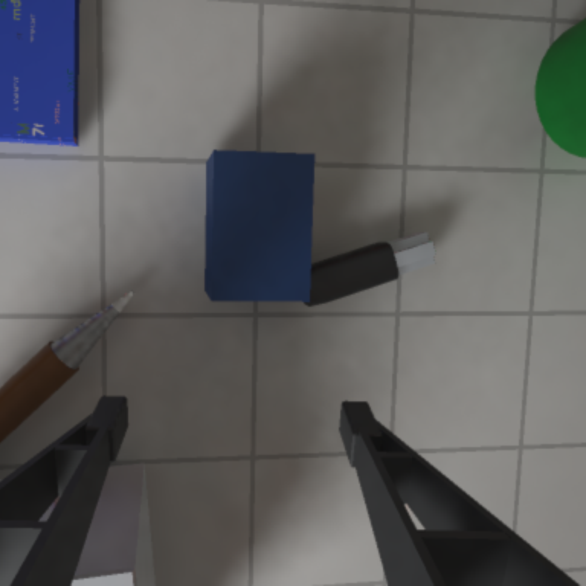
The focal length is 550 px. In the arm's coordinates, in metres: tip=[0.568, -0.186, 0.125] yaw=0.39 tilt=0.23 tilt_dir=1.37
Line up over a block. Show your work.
Block: pixel (258, 226)
Spot straight below the gripper: (217, 369)
Gap right in the image ≈ 0.010 m
Gap up in the image ≈ 0.052 m
Image right, in the arm's axes = (cos(yaw), sin(yaw)) = (cos(0.39), sin(0.39)) = (0.925, 0.380)
Image up, in the arm's axes = (-sin(yaw), cos(yaw)) = (-0.380, 0.925)
Move = gap right * image right + gap up * image up = 0.010 * (0.925, 0.380) + 0.052 * (-0.380, 0.925) = (-0.011, 0.052) m
Goal = tip + move = (0.568, -0.186) + (-0.011, 0.052) = (0.557, -0.134) m
Distance to move = sqrt((-0.011)^2 + 0.052^2) = 0.053 m
Lined up to begin with (within 0.02 m)? 0.053 >= 0.02, so no
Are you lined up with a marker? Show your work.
Marker: pixel (19, 397)
Spot straight below the gripper: (217, 369)
Gap right in the image ≈ -0.066 m
Gap up in the image ≈ -0.005 m
Image right, in the arm's axes = (cos(yaw), sin(yaw)) = (cos(0.39), sin(0.39)) = (0.925, 0.380)
Image up, in the arm's axes = (-sin(yaw), cos(yaw)) = (-0.380, 0.925)
Move = gap right * image right + gap up * image up = -0.066 * (0.925, 0.380) + (-0.005) * (-0.380, 0.925) = (-0.059, -0.030) m
Goal = tip + move = (0.568, -0.186) + (-0.059, -0.030) = (0.509, -0.216) m
Distance to move = sqrt((-0.059)^2 + (-0.030)^2) = 0.066 m
Lined up (within 0.02 m)? 0.066 >= 0.02, so no
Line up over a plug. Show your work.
Plug: pixel (368, 267)
Spot straight below the gripper: (217, 369)
Gap right in the image ≈ 0.051 m
Gap up in the image ≈ 0.038 m
Image right, in the arm's axes = (cos(yaw), sin(yaw)) = (cos(0.39), sin(0.39)) = (0.925, 0.380)
Image up, in the arm's axes = (-sin(yaw), cos(yaw)) = (-0.380, 0.925)
Move = gap right * image right + gap up * image up = 0.051 * (0.925, 0.380) + 0.038 * (-0.380, 0.925) = (0.033, 0.055) m
Goal = tip + move = (0.568, -0.186) + (0.033, 0.055) = (0.601, -0.131) m
Distance to move = sqrt(0.033^2 + 0.055^2) = 0.064 m
Lined up to begin with (within 0.02 m)? 0.064 >= 0.02, so no
